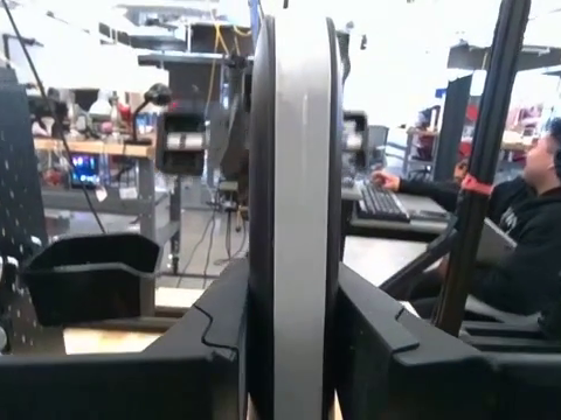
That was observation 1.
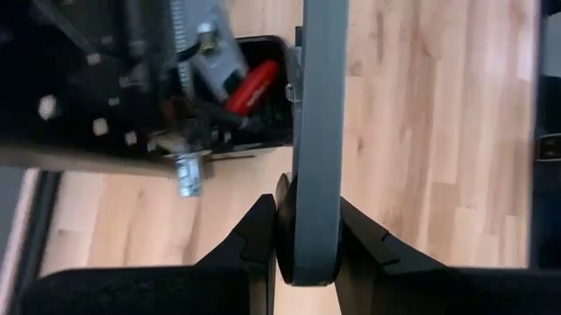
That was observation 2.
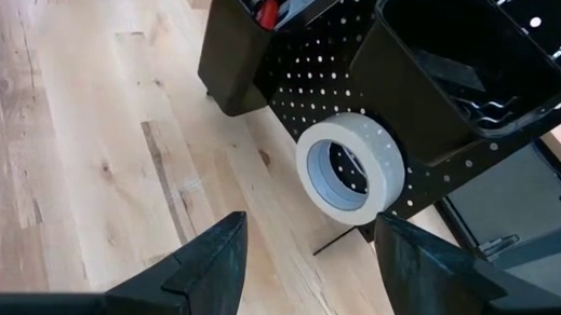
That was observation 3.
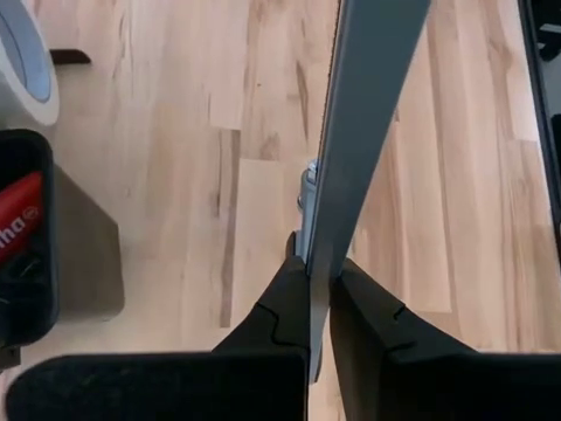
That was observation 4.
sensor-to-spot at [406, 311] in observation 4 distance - 0.07 meters.
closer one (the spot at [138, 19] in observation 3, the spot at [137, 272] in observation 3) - The spot at [137, 272] in observation 3.
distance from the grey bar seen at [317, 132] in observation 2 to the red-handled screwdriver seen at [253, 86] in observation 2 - 0.19 meters.
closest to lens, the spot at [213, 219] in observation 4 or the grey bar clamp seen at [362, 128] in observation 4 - The grey bar clamp seen at [362, 128] in observation 4.
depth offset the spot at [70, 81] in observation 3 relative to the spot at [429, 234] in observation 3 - 0.34 meters.
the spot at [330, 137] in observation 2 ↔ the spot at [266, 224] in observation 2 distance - 0.03 meters.
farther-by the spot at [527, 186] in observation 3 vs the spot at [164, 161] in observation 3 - 1.52 meters.
